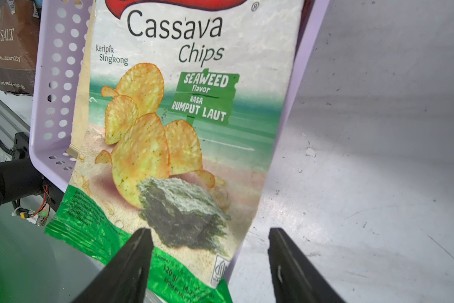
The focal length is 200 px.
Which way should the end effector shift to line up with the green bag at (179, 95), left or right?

left

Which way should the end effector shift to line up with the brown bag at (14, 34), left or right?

left

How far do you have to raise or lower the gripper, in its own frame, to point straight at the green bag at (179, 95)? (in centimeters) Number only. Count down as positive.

-4.0

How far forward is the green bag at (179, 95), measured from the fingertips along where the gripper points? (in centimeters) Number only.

7.9

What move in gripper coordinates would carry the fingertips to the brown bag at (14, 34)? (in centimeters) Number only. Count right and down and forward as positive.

[-32.1, -6.8, 28.4]

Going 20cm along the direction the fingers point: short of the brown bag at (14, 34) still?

Yes.

